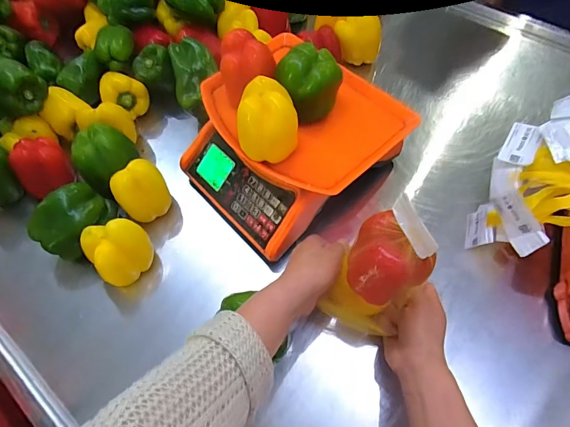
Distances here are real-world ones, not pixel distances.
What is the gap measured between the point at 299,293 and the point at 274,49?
0.435 meters

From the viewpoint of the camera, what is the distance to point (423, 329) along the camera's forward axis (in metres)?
0.415

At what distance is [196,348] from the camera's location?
0.316m

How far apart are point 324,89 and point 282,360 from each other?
363 millimetres

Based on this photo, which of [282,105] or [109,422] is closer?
[109,422]

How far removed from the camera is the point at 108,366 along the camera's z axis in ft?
1.741

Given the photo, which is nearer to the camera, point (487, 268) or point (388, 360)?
point (388, 360)

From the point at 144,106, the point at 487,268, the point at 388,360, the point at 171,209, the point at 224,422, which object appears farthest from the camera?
the point at 144,106

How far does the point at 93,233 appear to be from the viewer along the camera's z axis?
1.657ft

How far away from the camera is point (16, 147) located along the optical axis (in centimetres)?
59.2

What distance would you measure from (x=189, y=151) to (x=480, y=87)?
603 mm

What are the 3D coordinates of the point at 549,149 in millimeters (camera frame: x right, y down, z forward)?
(345, -83, 493)

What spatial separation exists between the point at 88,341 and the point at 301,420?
313 millimetres

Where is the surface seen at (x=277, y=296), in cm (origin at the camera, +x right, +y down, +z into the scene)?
(-0.8, 8.4, 38.2)

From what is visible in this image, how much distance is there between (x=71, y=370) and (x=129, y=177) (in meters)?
0.275

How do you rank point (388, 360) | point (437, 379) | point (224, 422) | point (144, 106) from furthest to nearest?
point (144, 106) → point (388, 360) → point (437, 379) → point (224, 422)

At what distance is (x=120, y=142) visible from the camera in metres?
0.610

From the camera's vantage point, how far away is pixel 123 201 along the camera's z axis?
0.563 m

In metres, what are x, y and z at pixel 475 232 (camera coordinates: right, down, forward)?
(0.286, 0.028, 0.568)

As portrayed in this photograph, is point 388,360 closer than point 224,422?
No

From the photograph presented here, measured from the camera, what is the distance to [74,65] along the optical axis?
715 millimetres

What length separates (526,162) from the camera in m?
0.516

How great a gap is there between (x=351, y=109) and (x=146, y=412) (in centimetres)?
46.8
